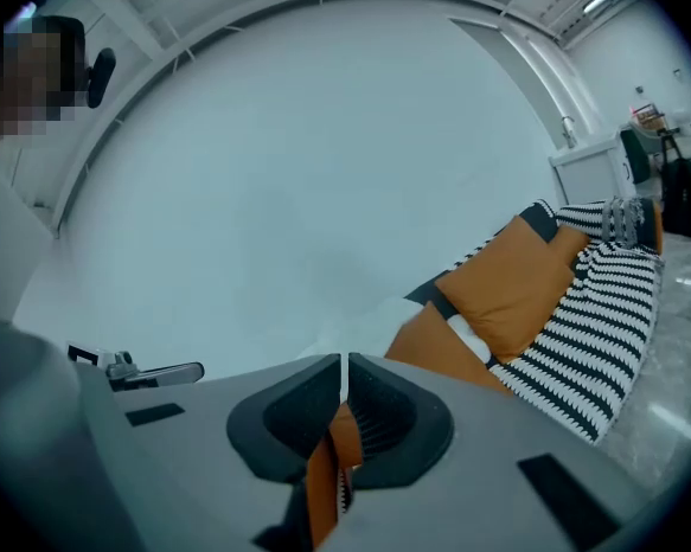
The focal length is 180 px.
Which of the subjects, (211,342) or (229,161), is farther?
(211,342)

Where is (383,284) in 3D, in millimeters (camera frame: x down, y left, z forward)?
(36, -151, 707)

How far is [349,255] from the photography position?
2.249 ft

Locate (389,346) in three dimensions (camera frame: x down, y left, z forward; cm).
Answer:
(21.8, -13.5, 52.8)

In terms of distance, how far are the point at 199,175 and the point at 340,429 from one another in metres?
1.13

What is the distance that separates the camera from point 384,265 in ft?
2.29

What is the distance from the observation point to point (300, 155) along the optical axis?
62.5cm

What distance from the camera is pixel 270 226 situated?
65.6cm

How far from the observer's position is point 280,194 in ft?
2.11

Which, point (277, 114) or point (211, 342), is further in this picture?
point (211, 342)

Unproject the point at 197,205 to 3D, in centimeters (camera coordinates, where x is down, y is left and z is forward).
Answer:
(-30.7, 66.0, 62.6)

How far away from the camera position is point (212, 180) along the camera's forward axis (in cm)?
61.6

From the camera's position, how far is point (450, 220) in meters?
0.69

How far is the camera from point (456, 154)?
0.65 metres

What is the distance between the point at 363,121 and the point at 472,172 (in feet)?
1.82

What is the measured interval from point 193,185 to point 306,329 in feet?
2.73

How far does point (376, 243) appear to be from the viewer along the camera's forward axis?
0.69 m

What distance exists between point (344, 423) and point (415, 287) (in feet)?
1.82

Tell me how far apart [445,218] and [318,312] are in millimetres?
660

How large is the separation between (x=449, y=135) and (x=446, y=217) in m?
0.42
